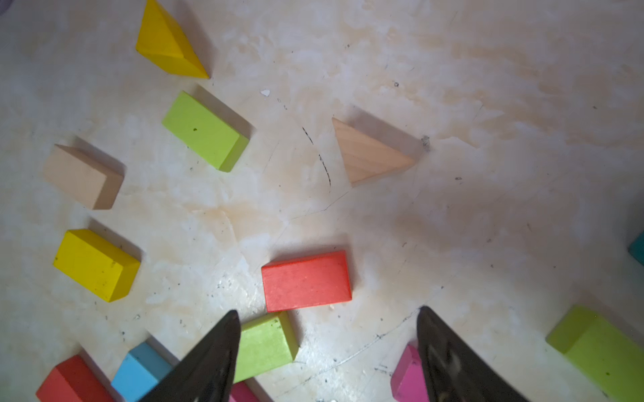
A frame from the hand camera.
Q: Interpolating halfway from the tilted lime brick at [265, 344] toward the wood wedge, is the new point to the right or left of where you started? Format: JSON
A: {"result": "right"}
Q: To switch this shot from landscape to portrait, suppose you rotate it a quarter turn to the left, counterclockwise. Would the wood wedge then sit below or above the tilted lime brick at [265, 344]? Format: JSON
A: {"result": "above"}
